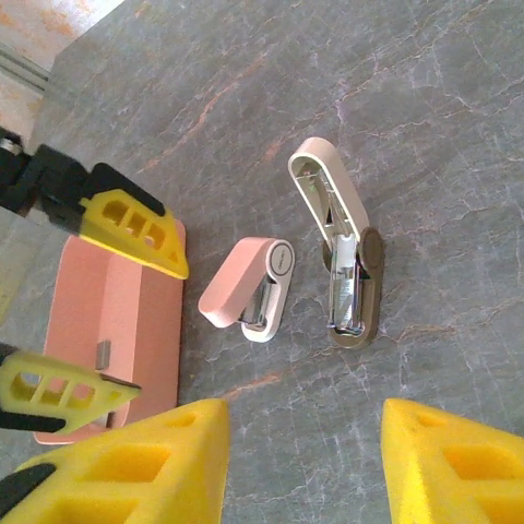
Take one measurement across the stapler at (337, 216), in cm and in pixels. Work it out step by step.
Actual span ≈ 10.9 cm
Edges: (318, 138), (369, 341)
Span in pixels = √((369 − 318)² + (341 − 138)²) = 209 px
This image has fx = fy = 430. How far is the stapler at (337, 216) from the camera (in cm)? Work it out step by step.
Distance from the camera = focal length × actual span / span in pixels = 430 × 10.9 / 209 = 22.4 cm
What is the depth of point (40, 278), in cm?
51.0
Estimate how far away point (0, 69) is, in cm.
73.6
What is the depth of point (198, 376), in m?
0.305
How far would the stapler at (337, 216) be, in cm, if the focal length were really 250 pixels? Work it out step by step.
Distance from the camera = focal length × actual span / span in pixels = 250 × 10.9 / 209 = 13.0 cm
